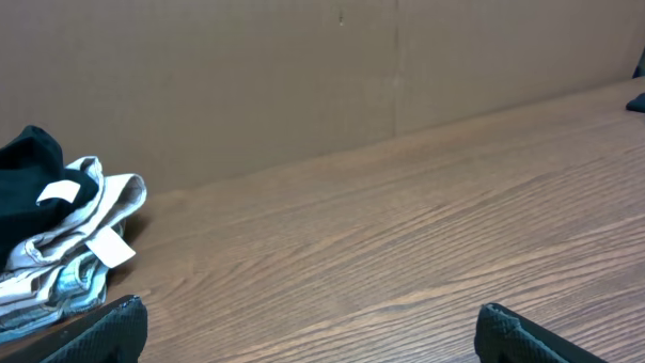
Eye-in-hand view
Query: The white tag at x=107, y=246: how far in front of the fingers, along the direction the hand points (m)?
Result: 0.257 m ahead.
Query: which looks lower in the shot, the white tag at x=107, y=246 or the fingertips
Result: In the shot, the fingertips appear lower than the white tag at x=107, y=246.
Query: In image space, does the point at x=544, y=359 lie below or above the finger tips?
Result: In the photo, the point at x=544, y=359 is below the finger tips.
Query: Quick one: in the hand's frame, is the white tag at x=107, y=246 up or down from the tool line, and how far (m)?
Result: You'd move 0.156 m down.
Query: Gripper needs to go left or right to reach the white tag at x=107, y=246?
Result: Hmm, left.
